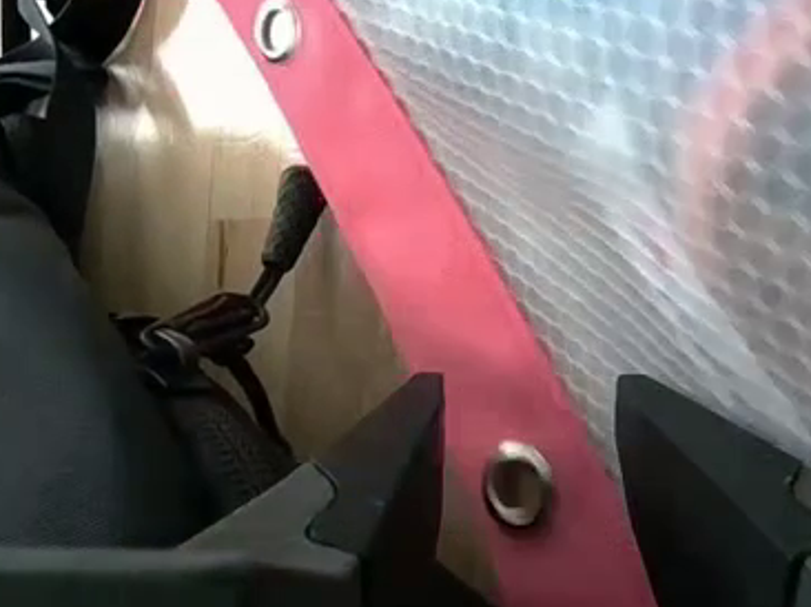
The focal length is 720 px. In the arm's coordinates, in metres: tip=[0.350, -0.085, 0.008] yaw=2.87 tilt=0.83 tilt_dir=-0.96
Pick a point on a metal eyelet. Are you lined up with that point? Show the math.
Metal eyelet: pixel (519, 481)
Where the gripper would land, going straight down: (553, 407)
Gap right in the image ≈ -0.007 m
Gap up in the image ≈ -0.012 m
Image right, in the arm's axes = (cos(yaw), sin(yaw)) = (cos(2.87), sin(2.87)) = (-0.963, 0.268)
Image up, in the arm's axes = (-sin(yaw), cos(yaw)) = (-0.268, -0.963)
Move = gap right × image right + gap up × image up = -0.007 × (-0.963, 0.268) + (-0.012) × (-0.268, -0.963) = (0.010, 0.010) m
Target = tip + move = (0.350, -0.085) + (0.010, 0.010) = (0.360, -0.075) m
Length of the move = √(0.010² + 0.010²) = 0.014 m
Lined up (within 0.02 m)? 0.014 < 0.02, so yes
